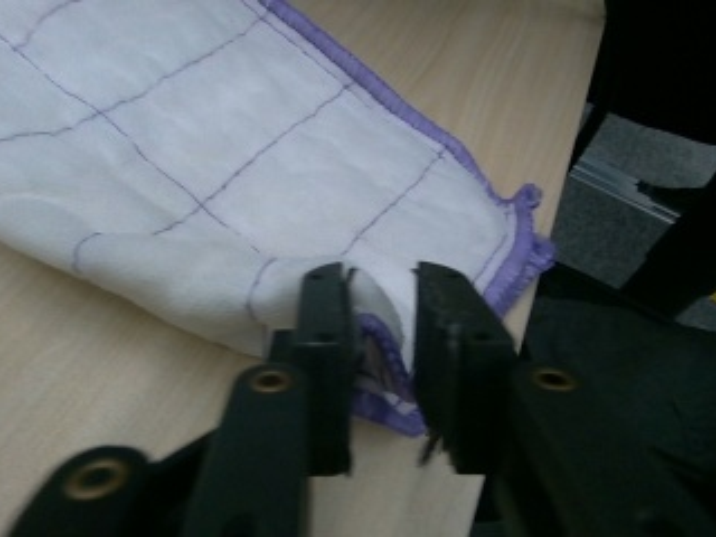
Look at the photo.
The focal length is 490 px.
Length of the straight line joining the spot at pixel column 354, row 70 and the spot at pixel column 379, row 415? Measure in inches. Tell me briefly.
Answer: About 5.4 inches, straight-line.
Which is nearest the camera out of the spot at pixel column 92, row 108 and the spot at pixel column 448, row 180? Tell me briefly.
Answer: The spot at pixel column 92, row 108, I think.
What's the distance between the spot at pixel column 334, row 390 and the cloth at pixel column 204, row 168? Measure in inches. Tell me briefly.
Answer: Close to 4.2 inches.
